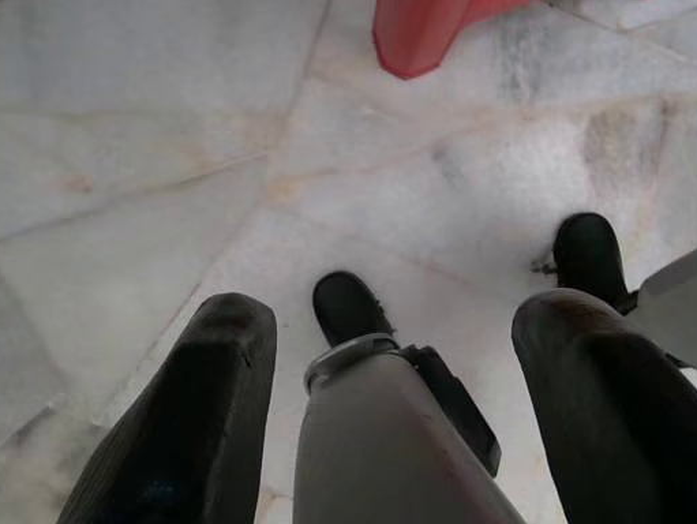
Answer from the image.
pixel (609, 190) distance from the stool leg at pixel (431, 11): 31 cm
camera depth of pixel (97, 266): 64 cm
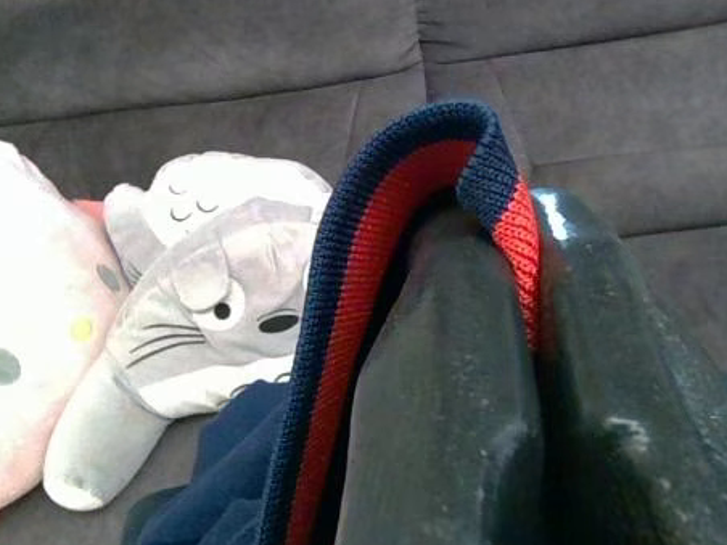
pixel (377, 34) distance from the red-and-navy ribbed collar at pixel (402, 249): 99 cm
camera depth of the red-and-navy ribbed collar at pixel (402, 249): 8 cm
